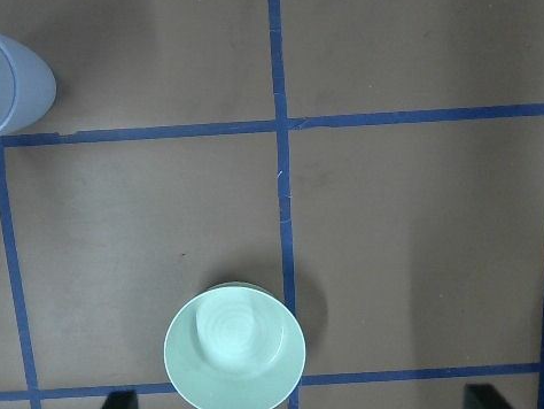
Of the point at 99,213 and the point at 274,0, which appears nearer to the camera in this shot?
the point at 274,0

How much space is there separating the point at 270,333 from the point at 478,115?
265mm

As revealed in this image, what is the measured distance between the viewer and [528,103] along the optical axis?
45.3 cm

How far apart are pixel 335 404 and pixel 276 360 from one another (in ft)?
0.249

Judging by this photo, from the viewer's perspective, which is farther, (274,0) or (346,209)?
(346,209)

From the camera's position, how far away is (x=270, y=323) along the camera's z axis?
0.485 m

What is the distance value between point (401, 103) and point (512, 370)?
273 millimetres

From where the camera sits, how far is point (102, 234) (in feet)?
1.538

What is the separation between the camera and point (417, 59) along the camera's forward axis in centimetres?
44.4

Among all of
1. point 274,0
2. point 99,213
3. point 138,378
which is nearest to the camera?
point 274,0

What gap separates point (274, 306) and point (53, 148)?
237mm

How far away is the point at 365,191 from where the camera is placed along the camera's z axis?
466 millimetres

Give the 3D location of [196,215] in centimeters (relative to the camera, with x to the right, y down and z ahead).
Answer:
(-6.6, 1.0, 46.7)

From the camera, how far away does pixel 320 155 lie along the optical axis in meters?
0.459

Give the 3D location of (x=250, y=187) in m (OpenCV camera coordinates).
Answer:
(-0.019, -0.015, 0.463)

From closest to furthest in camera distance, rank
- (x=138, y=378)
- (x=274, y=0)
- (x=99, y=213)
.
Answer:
(x=274, y=0)
(x=99, y=213)
(x=138, y=378)

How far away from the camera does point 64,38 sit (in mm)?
435

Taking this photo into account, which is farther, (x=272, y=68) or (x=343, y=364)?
(x=343, y=364)

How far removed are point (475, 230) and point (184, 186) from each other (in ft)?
0.856

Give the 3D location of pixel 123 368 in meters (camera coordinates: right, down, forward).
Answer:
(-0.139, 0.153, 0.494)

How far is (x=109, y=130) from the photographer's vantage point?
1.478 feet

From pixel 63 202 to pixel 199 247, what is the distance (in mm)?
125

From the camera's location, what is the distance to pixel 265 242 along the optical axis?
0.473m
